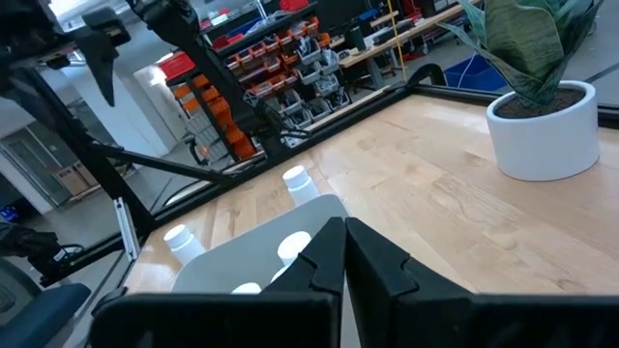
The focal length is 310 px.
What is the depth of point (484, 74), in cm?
266.1
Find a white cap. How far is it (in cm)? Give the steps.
Position in the image: (286, 250)
Opposite edges: (281, 258), (304, 232)
Span in the image = √((304 - 281)² + (258 - 232)²) = 35 px
True span ≈ 3.4 cm
Distance from the camera = focal length · true span / span in the image = 310 · 3.4 / 35 = 30.1 cm
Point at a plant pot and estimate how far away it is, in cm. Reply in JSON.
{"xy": [546, 145], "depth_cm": 30.7}
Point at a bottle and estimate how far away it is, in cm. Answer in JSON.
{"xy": [188, 249], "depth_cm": 47.5}
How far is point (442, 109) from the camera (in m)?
0.612
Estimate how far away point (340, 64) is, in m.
2.478
